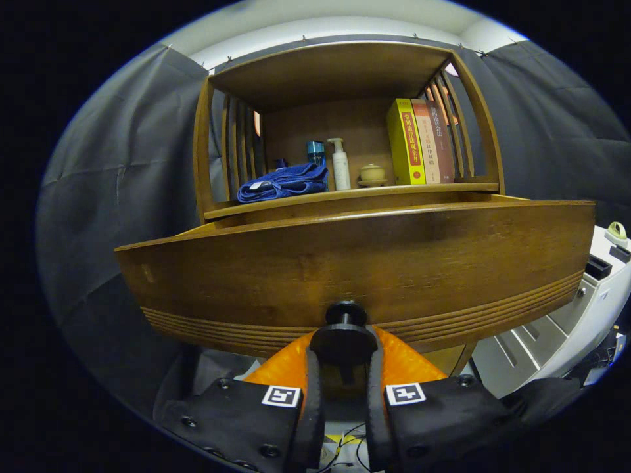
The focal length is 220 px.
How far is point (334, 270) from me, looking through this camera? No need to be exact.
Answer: 14 centimeters
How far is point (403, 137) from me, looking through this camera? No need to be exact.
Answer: 47 centimeters
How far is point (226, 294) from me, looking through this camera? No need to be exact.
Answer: 16 centimeters
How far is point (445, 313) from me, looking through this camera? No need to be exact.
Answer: 14 centimeters
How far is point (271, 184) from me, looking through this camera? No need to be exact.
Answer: 45 centimeters
